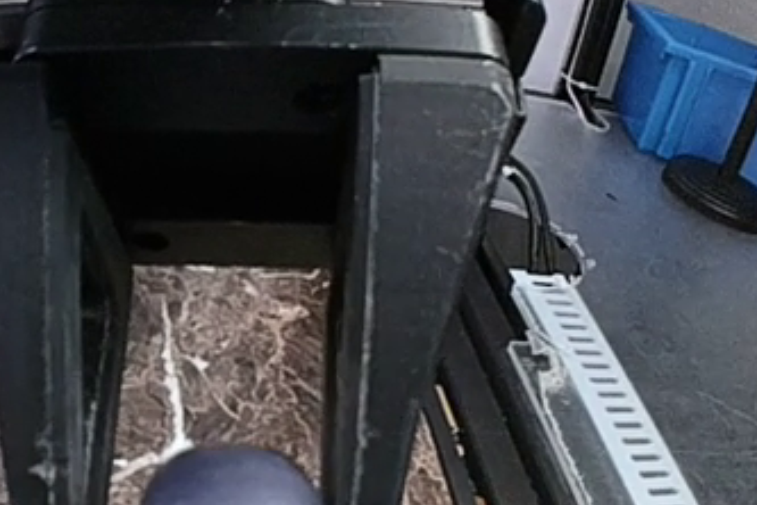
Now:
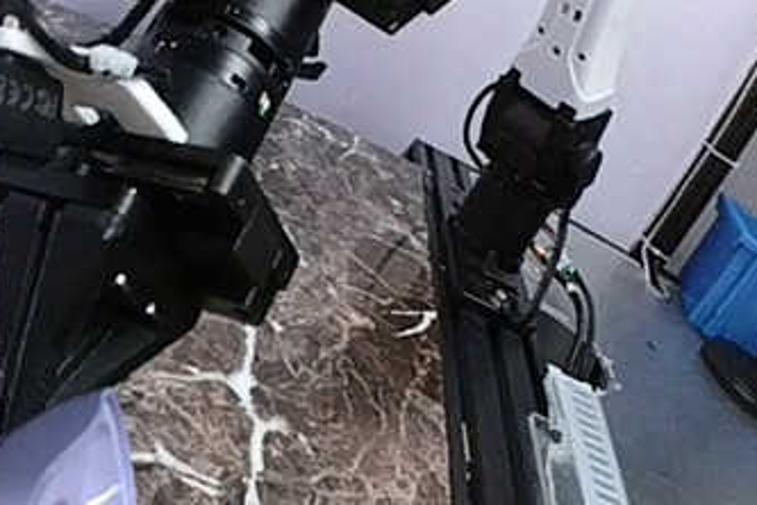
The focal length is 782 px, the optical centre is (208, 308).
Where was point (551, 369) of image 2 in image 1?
[515, 276]
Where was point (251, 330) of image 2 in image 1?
[172, 382]
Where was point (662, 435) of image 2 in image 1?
[654, 301]
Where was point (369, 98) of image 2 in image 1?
hidden
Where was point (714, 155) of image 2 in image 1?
out of view
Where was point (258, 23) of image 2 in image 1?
hidden
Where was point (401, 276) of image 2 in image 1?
hidden
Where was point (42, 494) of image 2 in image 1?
moved
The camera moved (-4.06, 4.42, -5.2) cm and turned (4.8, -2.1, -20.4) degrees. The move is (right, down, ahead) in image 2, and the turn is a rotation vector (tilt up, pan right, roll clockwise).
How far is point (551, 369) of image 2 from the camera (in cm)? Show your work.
Same point in image 1: (515, 276)
Lens distortion: too large to triangulate
Depth by eye: about 49.2 cm
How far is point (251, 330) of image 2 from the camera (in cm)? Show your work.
Same point in image 1: (172, 382)
Lens distortion: small
Corrected for the turn = (172, 382) rotated by (-4.8, 2.1, 20.4) degrees = (165, 435)
Disparity in y = 435 - 330 = 105 px
Pixels from centre = 435 - 308 = 127 px
Depth = (focal length * move down - pixels from centre * move ahead) / disparity = (782 * 4.42 - 127 * (-5.2)) / 105 = (3456.44 - (-660.4)) / 105 = 4116.84 / 105 = 39.2 cm
